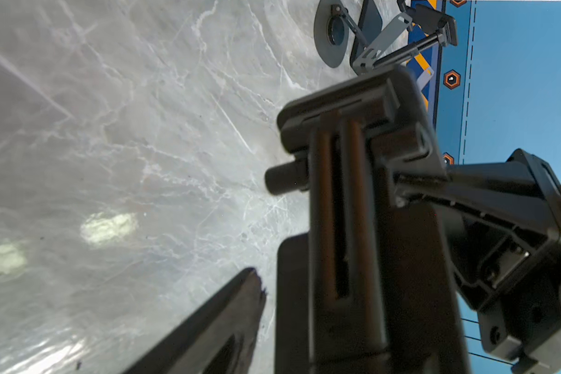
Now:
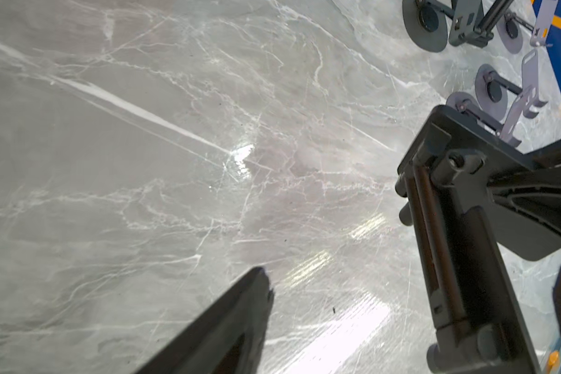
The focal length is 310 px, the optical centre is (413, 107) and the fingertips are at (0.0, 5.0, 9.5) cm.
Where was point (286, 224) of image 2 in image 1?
[56, 212]
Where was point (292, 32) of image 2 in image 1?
out of view
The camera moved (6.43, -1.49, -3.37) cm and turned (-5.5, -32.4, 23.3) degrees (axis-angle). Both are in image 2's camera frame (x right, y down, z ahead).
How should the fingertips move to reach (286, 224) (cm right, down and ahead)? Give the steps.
Same point in image 1: (56, 212)
Lens distortion: small
With the camera's turn undone = (56, 212) rotated by (5.5, 32.4, -23.3) degrees = (360, 216)
Shift in x = 360 - 286 = 74 px
Pixels from centre = 360 - 413 = -53 px
Depth = (focal length × move right - pixels from centre × move ahead) / shift = (310 × 6.43 - (-53) × (-3.37)) / 74 = (1993.3 - 178.61) / 74 = 1814.69 / 74 = 24.5 cm
Right of the camera ≈ -10.0 cm
Down from the camera ≈ 8.6 cm
From the fingertips = (right, down, depth) - fingertips = (-10.0, 8.6, 24.5) - (0.0, 5.0, 9.5) = (-10.0, 3.6, 15.0) cm
Would the fingertips close on that exact spot? no
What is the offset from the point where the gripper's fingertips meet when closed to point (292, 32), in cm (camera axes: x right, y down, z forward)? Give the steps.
Same point in image 1: out of view, so can't triangulate
Depth by eye ≈ 28.7 cm
Right of the camera ≈ -11.3 cm
Down from the camera ≈ -6.6 cm
From the fingertips = (right, down, depth) - fingertips = (-11.3, -6.6, 28.7) - (0.0, 5.0, 9.5) = (-11.3, -11.6, 19.2) cm
Would the fingertips close on that exact spot? no
